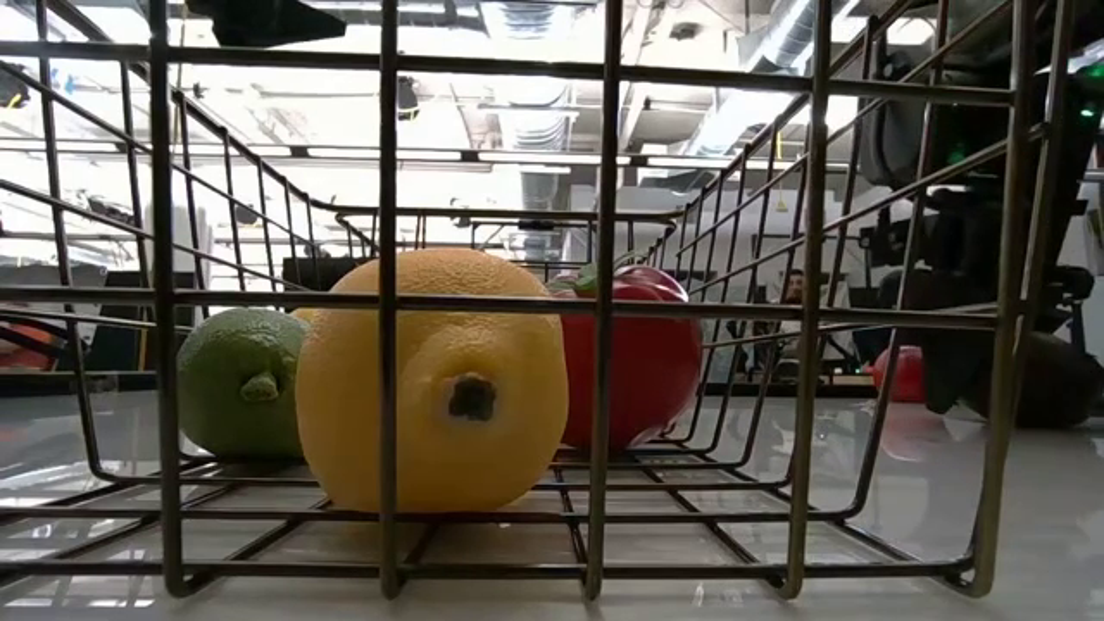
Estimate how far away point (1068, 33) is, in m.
0.314
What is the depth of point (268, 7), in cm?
45.2
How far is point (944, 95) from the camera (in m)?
0.308
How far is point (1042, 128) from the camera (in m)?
0.326
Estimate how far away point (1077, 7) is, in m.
0.309
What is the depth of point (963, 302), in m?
0.311
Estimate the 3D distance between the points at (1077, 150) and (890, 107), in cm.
10.6
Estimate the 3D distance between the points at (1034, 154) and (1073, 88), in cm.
3.9
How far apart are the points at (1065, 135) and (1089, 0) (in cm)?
7.2
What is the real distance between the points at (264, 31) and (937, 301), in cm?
51.7
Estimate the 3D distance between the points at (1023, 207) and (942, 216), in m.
0.044
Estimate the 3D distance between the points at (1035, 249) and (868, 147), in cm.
11.6
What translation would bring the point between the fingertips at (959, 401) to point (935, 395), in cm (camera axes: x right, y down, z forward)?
-3.3, -0.7, -2.3
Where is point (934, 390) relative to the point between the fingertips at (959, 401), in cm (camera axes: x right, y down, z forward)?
-3.4, -1.1, -2.3
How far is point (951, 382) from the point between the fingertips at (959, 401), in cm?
5.1
